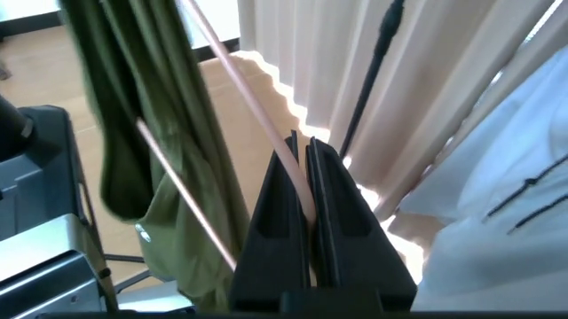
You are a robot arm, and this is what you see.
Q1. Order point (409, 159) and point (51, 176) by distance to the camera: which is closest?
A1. point (51, 176)

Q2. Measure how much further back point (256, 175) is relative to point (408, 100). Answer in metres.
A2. 0.549 metres

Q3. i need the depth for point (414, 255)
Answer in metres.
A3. 1.004 metres

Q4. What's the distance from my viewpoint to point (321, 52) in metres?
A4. 0.996 metres

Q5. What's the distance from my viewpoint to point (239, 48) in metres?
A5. 1.618 metres

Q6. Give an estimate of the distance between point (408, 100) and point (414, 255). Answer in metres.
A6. 0.568 metres

